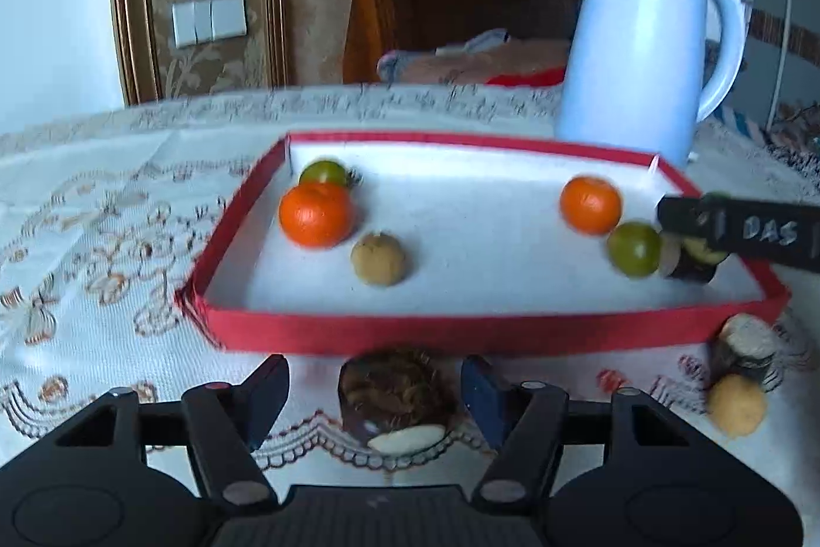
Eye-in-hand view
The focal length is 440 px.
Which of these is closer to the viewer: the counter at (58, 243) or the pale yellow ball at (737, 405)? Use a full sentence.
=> Comparing the counter at (58, 243) and the pale yellow ball at (737, 405), the smaller distance from the camera belongs to the pale yellow ball.
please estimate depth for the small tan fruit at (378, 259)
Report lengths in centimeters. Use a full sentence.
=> The depth of the small tan fruit at (378, 259) is 21.6cm.
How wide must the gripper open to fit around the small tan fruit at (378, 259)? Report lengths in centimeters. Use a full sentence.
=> The real-world width of the small tan fruit at (378, 259) is close to 2.8cm.
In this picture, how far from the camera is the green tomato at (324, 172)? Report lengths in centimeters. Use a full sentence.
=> The z-distance from the camera to the green tomato at (324, 172) is 27.5cm.
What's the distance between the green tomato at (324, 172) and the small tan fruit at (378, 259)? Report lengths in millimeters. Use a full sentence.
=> The green tomato at (324, 172) and the small tan fruit at (378, 259) are 88mm apart.
